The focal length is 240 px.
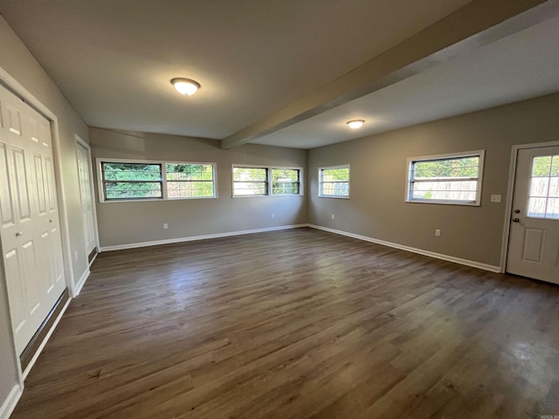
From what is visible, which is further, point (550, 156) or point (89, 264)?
point (89, 264)

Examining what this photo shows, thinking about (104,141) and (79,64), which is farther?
(104,141)

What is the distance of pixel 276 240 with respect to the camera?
19.4 ft

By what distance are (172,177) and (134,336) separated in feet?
13.7

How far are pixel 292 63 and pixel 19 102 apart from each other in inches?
92.1

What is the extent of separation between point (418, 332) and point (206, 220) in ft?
16.8

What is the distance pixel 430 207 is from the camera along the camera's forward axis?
456 cm

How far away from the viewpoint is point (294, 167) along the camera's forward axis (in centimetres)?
741

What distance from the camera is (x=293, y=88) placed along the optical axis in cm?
288

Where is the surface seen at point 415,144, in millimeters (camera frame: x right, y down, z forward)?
(2711, -1299, 4719)

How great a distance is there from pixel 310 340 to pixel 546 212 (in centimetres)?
378

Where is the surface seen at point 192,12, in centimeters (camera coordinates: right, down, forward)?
(-60, -136, 163)

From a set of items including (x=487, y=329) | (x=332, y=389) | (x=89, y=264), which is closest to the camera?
(x=332, y=389)

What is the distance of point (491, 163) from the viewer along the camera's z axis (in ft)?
12.3

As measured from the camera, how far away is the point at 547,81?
2723 mm

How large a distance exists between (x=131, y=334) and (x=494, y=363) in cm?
311

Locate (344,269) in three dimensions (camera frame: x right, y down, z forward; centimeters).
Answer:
(107, 99, 390)

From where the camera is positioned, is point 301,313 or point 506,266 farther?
point 506,266

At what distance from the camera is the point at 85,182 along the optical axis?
13.8ft

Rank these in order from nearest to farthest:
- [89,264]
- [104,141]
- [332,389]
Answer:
[332,389]
[89,264]
[104,141]

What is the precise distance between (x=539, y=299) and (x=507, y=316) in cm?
80

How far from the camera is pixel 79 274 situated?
3.23 metres

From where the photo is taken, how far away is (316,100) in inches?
114
